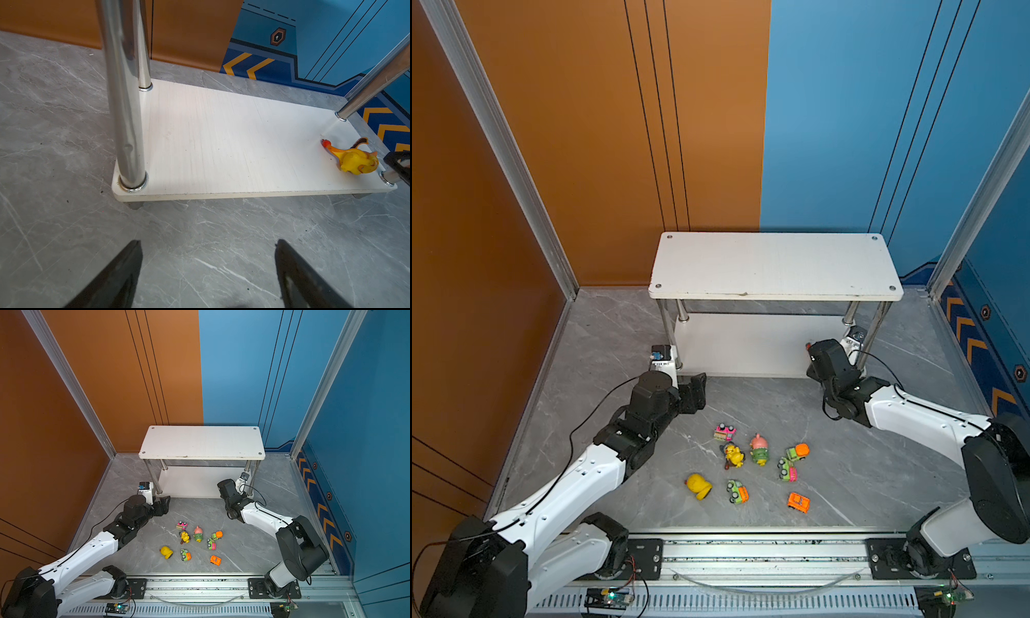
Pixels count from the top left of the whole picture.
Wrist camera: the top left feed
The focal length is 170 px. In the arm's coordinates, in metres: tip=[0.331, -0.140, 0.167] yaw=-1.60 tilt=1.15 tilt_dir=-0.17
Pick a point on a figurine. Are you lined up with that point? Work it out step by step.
Figurine: at (352, 157)
Spot straight below the gripper: (169, 275)
Offset right in the picture ≈ 0.278 m
Offset up in the picture ≈ 0.153 m
Picture right, in the arm's axes = (cos(yaw), sin(yaw)) = (cos(-1.60), sin(-1.60)) = (-0.029, -1.000)
Picture up, in the arm's axes = (-sin(yaw), cos(yaw)) = (1.000, -0.029)
Move = offset right × picture right + offset up × picture up = 0.278 × (-0.029, -1.000) + 0.153 × (1.000, -0.029) = (0.145, -0.282) m
Goal = tip + move = (0.331, -0.140) + (0.145, -0.282) = (0.476, -0.422) m
Length of the move = √(0.145² + (-0.282)²) = 0.317 m
Lined up (within 0.02 m)? 0.317 ≥ 0.02, so no
